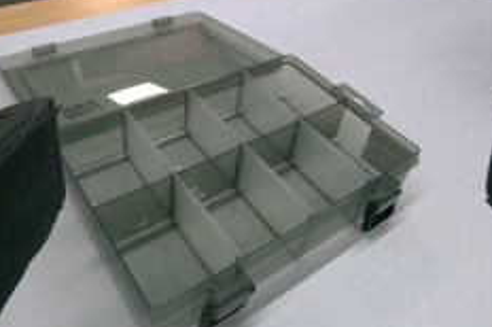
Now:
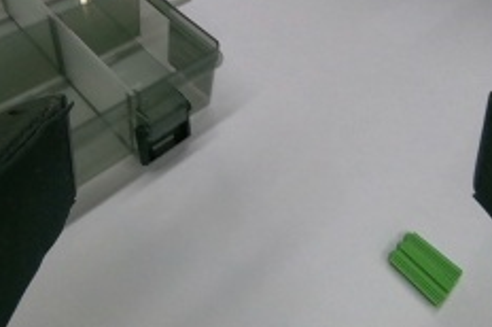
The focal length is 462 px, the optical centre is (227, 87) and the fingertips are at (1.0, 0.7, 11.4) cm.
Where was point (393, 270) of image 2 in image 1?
out of view
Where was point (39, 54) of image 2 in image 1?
[267, 144]
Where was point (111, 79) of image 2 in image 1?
[351, 168]
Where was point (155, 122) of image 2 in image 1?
[382, 200]
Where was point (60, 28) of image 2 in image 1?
[304, 128]
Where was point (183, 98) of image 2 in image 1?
[398, 186]
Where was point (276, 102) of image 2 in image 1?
[448, 196]
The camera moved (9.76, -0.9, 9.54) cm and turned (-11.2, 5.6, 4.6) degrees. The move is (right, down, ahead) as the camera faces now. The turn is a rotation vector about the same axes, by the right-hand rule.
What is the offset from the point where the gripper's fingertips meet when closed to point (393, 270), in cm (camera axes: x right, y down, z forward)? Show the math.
In image 1: out of view, so can't triangulate
Depth by eye ≈ 19.0 cm
Right of the camera = (x − centre x) × depth ÷ focal length = (393 − 227) × 19.0 ÷ 462 = 6.8 cm
Down from the camera = (y − centre y) × depth ÷ focal length = (270 − 87) × 19.0 ÷ 462 = 7.5 cm
From the fingertips = (right, down, depth) − fingertips = (6.8, 7.5, 19.0) − (1.0, 0.7, 11.4) = (5.8, 6.8, 7.6) cm
Would the fingertips close on that exact spot? no
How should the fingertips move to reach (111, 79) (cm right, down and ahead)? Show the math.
In image 1: (351, 168)
Lens distortion: small
With the camera's turn undone = (351, 168) rotated by (11.2, -5.6, -4.6) degrees = (305, 68)
Shift in x = 305 − 111 = 194 px
Pixels from centre = 305 − 227 = 78 px
Depth = (focal length × move right − pixels from centre × move ahead) ÷ shift = (462 × 9.76 − 78 × 9.54) ÷ 194 = (4509.12 − 744.12) ÷ 194 = 3765 ÷ 194 = 19.4 cm
Right of the camera = (x − centre x) × depth ÷ focal length = (111 − 227) × 19.4 ÷ 462 = -4.9 cm
Down from the camera = (y − centre y) × depth ÷ focal length = (79 − 87) × 19.4 ÷ 462 = -0.3 cm
From the fingertips = (right, down, depth) − fingertips = (-4.9, -0.3, 19.4) − (1.0, 0.7, 11.4) = (-5.9, -1.0, 8.0) cm
Would the fingertips close on that exact spot? no
